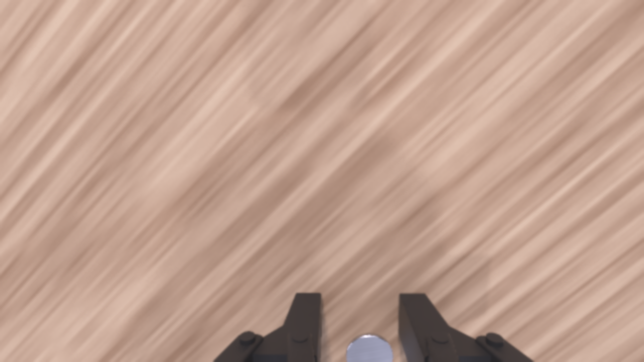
<question>Quick one: depth of point (x=630, y=194)?
[A] 0.12 m
[B] 0.06 m
[C] 0.03 m
[D] 0.24 m</question>
<answer>[A] 0.12 m</answer>
<question>Quick one: depth of the coin located at (x=369, y=349)?
[A] 0.33 m
[B] 0.21 m
[C] 0.53 m
[D] 0.13 m</question>
<answer>[D] 0.13 m</answer>
<question>Quick one: depth of point (x=446, y=241)?
[A] 0.48 m
[B] 0.95 m
[C] 0.24 m
[D] 0.12 m</question>
<answer>[D] 0.12 m</answer>
